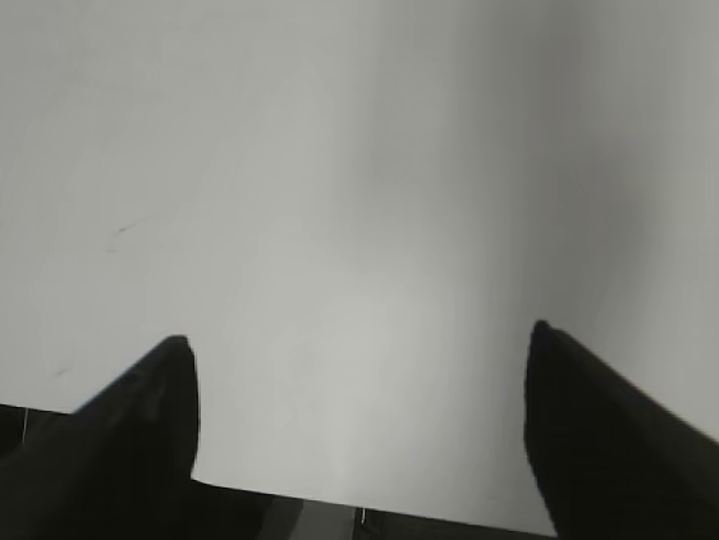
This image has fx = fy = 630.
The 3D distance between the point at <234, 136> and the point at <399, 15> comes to 9 centimeters.
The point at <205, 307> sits 30 centimeters from the camera.
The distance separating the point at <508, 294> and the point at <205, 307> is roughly 14 centimeters.
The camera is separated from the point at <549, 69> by 27 centimeters.
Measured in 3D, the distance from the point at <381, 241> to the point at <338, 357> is 6 centimeters.
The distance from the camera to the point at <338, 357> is 30 centimeters.
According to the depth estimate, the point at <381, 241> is 29 centimeters from the camera.
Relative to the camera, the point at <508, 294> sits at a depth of 28 centimeters.
